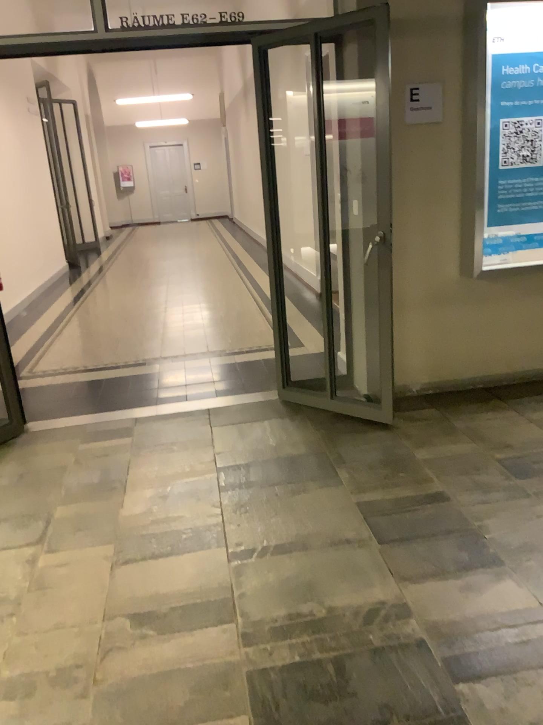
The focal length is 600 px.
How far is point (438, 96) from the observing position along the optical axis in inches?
131

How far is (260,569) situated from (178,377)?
95.0 inches

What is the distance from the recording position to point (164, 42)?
3270 mm

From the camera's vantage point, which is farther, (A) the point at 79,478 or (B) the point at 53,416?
(B) the point at 53,416

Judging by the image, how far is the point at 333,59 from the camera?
3.42 m

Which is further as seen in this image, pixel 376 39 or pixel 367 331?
pixel 367 331

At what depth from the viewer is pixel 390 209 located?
136 inches

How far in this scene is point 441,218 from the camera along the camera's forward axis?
3527 millimetres

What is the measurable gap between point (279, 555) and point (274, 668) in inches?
22.4

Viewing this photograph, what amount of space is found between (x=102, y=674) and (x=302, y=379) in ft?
8.11

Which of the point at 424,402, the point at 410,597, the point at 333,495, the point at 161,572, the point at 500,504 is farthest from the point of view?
the point at 424,402

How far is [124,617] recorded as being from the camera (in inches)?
82.7

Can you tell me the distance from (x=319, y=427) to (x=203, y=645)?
172cm

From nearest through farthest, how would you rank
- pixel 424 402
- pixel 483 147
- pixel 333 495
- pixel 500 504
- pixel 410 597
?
pixel 410 597 < pixel 500 504 < pixel 333 495 < pixel 483 147 < pixel 424 402

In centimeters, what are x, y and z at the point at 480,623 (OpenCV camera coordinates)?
(68, 87, 196)

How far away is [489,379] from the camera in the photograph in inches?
152

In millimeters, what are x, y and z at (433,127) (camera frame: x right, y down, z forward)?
(908, -1268, 3375)

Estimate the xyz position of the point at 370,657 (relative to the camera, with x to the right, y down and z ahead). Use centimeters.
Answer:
(31, 93, 186)

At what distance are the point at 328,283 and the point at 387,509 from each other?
4.46 feet

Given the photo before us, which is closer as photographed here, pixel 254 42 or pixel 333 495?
pixel 333 495

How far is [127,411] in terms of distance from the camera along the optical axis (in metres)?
3.94

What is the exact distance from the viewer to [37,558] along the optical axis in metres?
2.48

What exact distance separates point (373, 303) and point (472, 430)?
92cm
